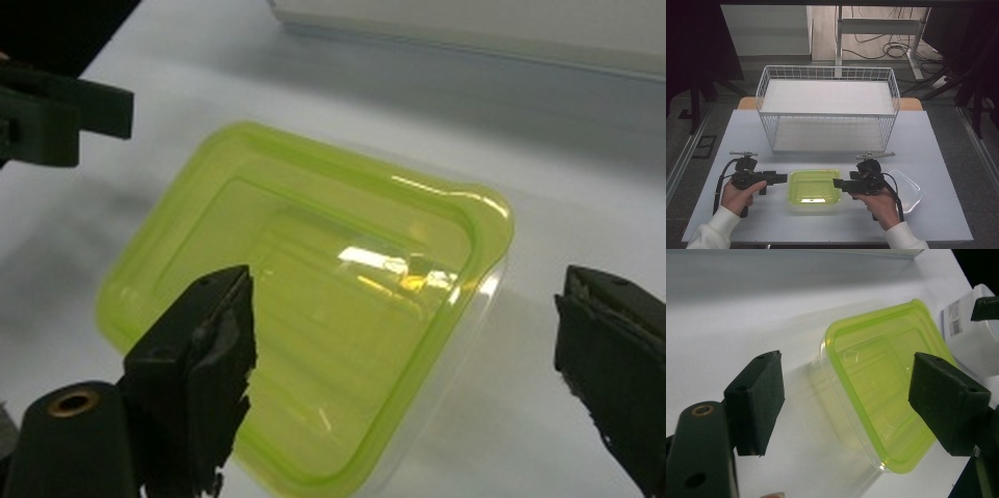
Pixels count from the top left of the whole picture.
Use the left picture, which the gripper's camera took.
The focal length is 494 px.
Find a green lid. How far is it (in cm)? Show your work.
Location: (304, 306)
Edge pixels: (167, 188), (443, 385)
Size in pixels = √((443 − 167)² + (385 − 188)²) = 339 px
True size ≈ 15.0 cm
Depth = focal length × true size / size in pixels = 494 × 15.0 / 339 = 21.9 cm
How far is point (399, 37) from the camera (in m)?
0.273
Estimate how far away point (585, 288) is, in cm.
9.5
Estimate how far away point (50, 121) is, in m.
0.176
